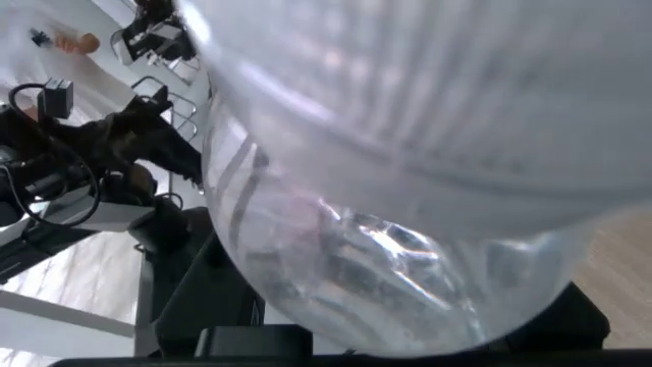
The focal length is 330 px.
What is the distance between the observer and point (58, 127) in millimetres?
436

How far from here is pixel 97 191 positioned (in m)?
0.467

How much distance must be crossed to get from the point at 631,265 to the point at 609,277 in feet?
0.078

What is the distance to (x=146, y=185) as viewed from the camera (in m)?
0.516

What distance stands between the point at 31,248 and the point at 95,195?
126 mm

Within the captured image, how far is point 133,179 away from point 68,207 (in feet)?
0.295

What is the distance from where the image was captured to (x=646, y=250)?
341 millimetres

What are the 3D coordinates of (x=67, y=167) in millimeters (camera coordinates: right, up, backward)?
(-349, 21, -446)

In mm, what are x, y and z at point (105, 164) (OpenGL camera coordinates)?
(-309, 26, -464)

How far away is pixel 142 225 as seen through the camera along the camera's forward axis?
0.533 metres

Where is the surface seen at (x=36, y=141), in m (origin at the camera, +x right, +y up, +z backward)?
(-0.370, 0.054, -0.421)

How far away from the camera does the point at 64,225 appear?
464 millimetres

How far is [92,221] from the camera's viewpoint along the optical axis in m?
0.474

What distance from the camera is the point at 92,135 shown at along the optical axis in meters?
0.454

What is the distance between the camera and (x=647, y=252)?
34.0 cm
